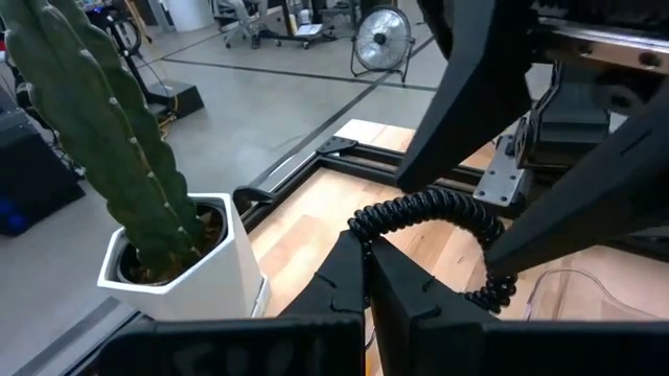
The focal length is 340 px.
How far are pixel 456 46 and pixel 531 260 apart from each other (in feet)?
0.272

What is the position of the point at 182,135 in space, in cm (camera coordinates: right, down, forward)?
(-131.1, -47.4, 285.0)

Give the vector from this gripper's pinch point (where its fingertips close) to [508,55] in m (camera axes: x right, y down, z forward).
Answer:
(0.054, -0.070, 0.017)

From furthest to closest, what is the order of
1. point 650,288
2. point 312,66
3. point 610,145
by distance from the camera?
point 312,66 > point 650,288 > point 610,145

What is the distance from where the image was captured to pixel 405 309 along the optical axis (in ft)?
0.217

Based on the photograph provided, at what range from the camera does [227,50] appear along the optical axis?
4622mm

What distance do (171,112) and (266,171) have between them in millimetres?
1388

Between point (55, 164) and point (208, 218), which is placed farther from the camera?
point (55, 164)

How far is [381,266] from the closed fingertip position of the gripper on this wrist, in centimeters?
2.6

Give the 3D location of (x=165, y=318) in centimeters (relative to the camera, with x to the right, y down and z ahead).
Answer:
(-16.2, 12.0, 31.7)

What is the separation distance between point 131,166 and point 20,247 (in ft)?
8.141

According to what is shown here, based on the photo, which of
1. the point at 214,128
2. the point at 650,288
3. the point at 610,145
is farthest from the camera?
the point at 214,128

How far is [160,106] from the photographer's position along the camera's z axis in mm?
3034

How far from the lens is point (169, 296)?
291mm

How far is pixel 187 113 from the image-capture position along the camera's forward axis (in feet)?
10.251

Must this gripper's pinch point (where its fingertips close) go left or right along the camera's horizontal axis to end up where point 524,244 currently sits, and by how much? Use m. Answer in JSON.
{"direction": "right", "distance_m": 0.039}

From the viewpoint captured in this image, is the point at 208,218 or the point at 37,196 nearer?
the point at 208,218

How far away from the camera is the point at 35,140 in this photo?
202.0 centimetres

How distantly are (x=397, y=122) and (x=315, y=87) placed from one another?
1094mm

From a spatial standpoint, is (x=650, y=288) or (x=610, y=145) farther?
(x=650, y=288)

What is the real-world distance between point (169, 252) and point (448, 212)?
30.1 cm

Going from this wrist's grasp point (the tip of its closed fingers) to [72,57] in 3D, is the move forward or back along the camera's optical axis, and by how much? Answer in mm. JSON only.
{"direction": "forward", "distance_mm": 116}

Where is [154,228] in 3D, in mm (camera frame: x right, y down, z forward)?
(-164, 33, 301)

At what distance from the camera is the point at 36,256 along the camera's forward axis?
1.920 metres

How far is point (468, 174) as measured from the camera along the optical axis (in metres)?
0.532

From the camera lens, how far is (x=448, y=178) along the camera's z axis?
548 mm

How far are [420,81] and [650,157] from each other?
10.228 feet
